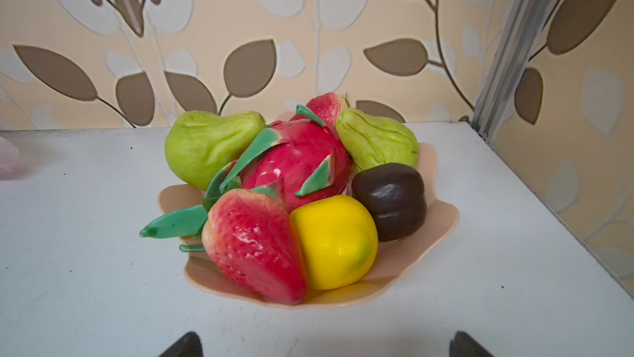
Query: If someone pokes the left side of the lemon from the camera's perspective, does it slide closer or farther with respect to the green pear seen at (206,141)?
Result: farther
Query: If the photo were rotated 90 degrees clockwise, which would be further right: the green pear or the lemon?
Result: the green pear
Query: When swapping the lemon and the green pear, which object travels toward the left of the frame: the lemon or the green pear?
Result: the lemon
